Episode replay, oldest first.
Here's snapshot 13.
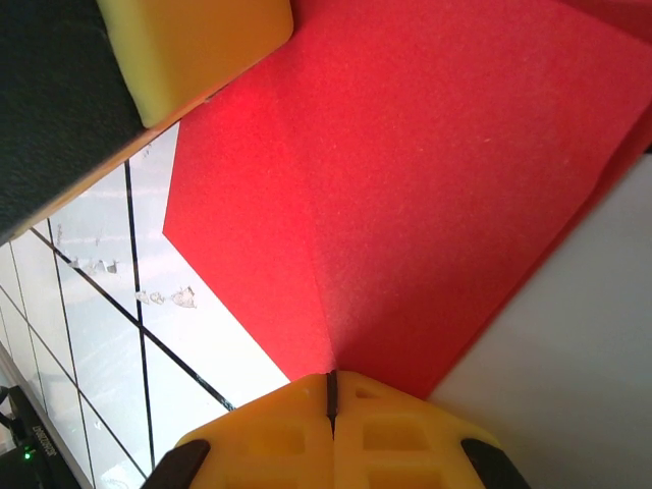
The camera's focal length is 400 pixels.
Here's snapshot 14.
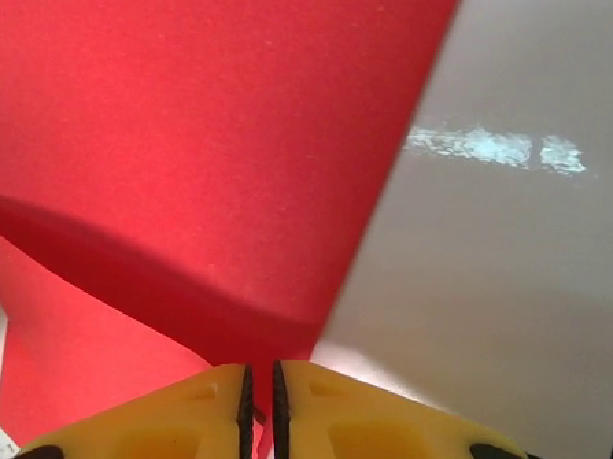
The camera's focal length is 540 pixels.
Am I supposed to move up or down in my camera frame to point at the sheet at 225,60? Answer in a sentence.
For the fingers to point right at the sheet at 225,60, the wrist-cam view says move up.
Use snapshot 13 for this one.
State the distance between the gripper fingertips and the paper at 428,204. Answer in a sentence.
From the fingertips, the distance to the paper at 428,204 comes to 5.1 centimetres.
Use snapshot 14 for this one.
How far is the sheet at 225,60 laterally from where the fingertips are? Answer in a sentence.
Taken left-right from the claw, the sheet at 225,60 is located 0.7 centimetres left.
